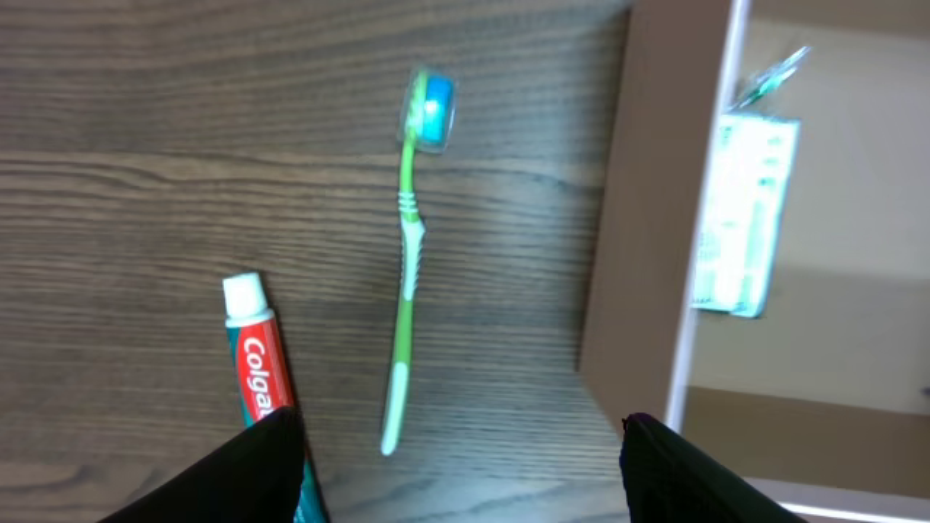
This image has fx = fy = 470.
Sweeping your eyes across from the left edge, would the toothpaste tube near column 266, row 390 be seen after or before the midpoint?

before

In a mirrored, selfie-style preview of this shot, which way from the toothbrush near column 430, row 108 is the toothpaste tube near column 266, row 390: left or right?

right

Scanning this photo from bottom to top, which do you reach first, the toothbrush near column 430, row 108 or the toothpaste tube near column 266, row 390?

the toothpaste tube

